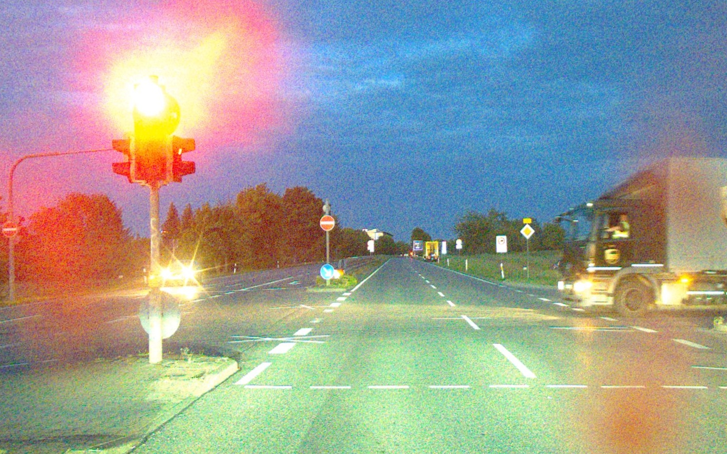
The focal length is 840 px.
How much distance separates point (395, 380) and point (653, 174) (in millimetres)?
13891

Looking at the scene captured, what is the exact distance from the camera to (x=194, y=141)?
10.7m

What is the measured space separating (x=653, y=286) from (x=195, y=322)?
11.6 m

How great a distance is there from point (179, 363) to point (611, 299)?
13910 millimetres

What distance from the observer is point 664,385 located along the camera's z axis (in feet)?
32.1

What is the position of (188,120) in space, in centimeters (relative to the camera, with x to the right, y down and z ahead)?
(-225, -132, 1110)

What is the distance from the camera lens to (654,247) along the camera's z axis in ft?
70.7

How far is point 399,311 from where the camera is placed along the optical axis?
2257cm

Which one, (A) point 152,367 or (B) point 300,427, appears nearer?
(B) point 300,427

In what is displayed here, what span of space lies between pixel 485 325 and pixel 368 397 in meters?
9.75

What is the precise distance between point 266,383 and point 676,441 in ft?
16.3

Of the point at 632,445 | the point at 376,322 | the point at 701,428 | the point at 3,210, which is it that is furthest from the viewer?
the point at 3,210

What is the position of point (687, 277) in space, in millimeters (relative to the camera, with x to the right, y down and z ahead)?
(8749, 1298, 22290)

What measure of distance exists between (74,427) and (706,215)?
718 inches

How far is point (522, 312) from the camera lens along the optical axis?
22.5 metres

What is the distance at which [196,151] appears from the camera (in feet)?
36.0

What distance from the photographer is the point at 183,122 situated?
10990 mm

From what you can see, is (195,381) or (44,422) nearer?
(44,422)

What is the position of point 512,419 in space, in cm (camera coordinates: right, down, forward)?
(137, 170, 770)

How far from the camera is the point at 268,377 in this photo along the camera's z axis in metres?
10.5

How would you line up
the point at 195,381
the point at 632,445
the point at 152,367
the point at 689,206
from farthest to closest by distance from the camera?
the point at 689,206 > the point at 152,367 > the point at 195,381 > the point at 632,445

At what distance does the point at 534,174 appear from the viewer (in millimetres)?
45390

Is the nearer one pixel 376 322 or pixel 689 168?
pixel 376 322
